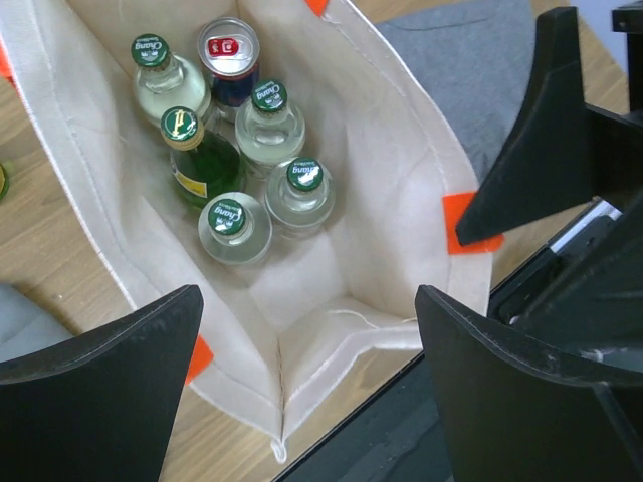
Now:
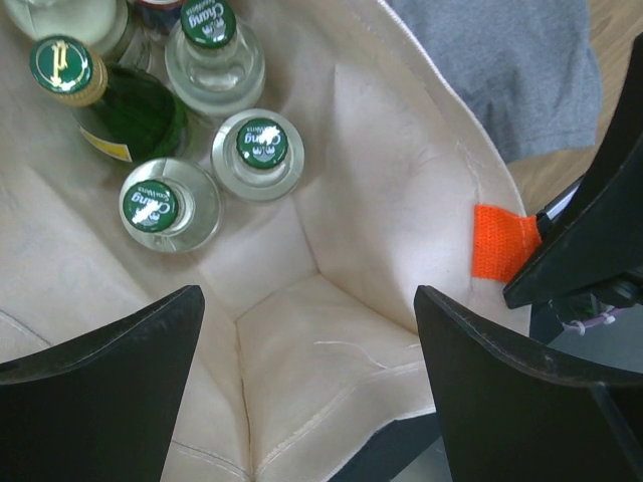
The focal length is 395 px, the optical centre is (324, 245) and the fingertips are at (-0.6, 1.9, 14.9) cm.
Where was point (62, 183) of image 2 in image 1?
[160, 210]
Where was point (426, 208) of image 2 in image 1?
[413, 209]
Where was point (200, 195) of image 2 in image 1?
[258, 217]
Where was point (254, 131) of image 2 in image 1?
[299, 165]
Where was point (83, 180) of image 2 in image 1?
[172, 211]
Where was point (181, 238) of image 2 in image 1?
[241, 248]
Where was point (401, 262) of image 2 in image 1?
[401, 258]
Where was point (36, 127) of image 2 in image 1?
[146, 173]
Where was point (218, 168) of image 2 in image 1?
[270, 201]
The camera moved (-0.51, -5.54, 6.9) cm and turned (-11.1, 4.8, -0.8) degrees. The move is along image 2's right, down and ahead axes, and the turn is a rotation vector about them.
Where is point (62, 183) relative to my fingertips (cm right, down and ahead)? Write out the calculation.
In image 1: (160, 210)
Lens distortion: small
Corrected for the turn = (160, 210) rotated by (11.1, -4.8, 0.8) degrees = (113, 125)
Parallax in y = 125 - 183 = -58 px
Pixels from centre = 125 - 245 = -120 px
Depth = (focal length · move down - pixels from centre · move ahead) / parallax = (395 · (-5.54) - (-120) · 6.9) / (-58) = (-2188.3 - (-828)) / (-58) = -1360.3 / (-58) = 23.5 cm
Right of the camera ≈ -15.8 cm
Down from the camera ≈ -3.8 cm
From the fingertips = (right, down, depth) - fingertips = (-15.8, -3.8, 23.5) - (-0.6, 1.9, 14.9) = (-15.2, -5.7, 8.6) cm
If I closed now, would that point be between the fingertips? no
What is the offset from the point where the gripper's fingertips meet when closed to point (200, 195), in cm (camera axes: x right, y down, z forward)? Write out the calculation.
In image 1: (258, 217)
Lens distortion: small
Corrected for the turn = (258, 217) rotated by (11.1, -4.8, 0.8) degrees = (221, 135)
Parallax in y = 135 - 195 = -60 px
Pixels from centre = 135 - 245 = -110 px
Depth = (focal length · move down - pixels from centre · move ahead) / parallax = (395 · (-5.54) - (-110) · 6.9) / (-60) = (-2188.3 - (-759)) / (-60) = -1429.3 / (-60) = 23.8 cm
Right of the camera = (x - centre x) · depth / focal length = (200 - 324) · 23.8 / 395 = -7.5 cm
Down from the camera = (y - centre y) · depth / focal length = (195 - 245) · 23.8 / 395 = -3.0 cm
From the fingertips = (right, down, depth) - fingertips = (-7.5, -3.0, 23.8) - (-0.6, 1.9, 14.9) = (-6.9, -4.9, 8.9) cm
If I closed now, would that point be between the fingertips? no
